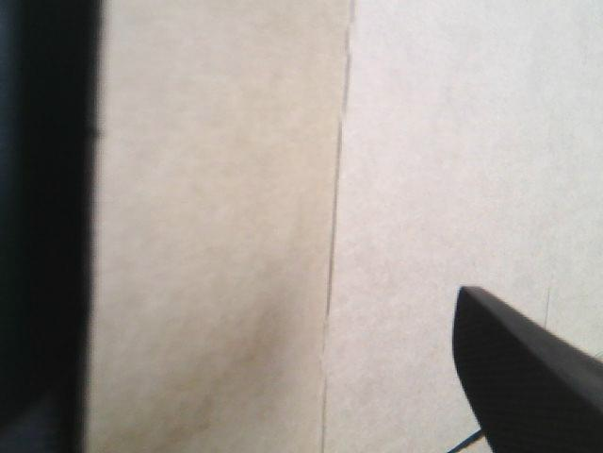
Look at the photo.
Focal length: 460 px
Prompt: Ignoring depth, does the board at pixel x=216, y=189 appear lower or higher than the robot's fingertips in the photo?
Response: higher

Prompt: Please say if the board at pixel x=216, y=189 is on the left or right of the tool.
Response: left

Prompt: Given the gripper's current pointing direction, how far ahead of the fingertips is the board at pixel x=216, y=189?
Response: roughly 0.021 m

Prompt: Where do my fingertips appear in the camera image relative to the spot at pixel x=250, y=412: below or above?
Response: above

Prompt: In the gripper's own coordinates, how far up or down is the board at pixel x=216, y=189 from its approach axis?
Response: up: 0.030 m

